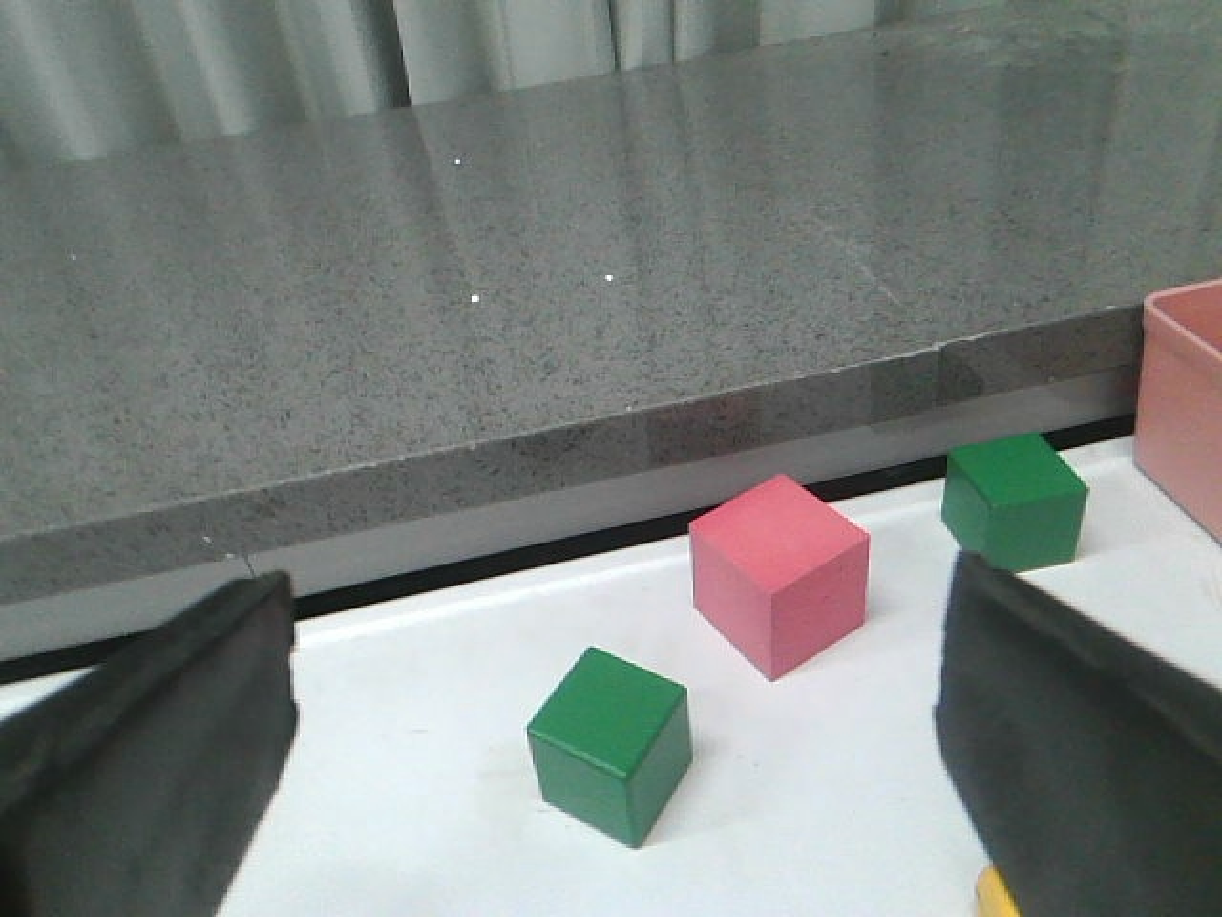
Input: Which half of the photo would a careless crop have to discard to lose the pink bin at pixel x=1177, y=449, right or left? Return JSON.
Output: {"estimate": "right"}
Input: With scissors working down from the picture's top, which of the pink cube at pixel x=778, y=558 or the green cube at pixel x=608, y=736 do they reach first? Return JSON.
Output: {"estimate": "the pink cube"}
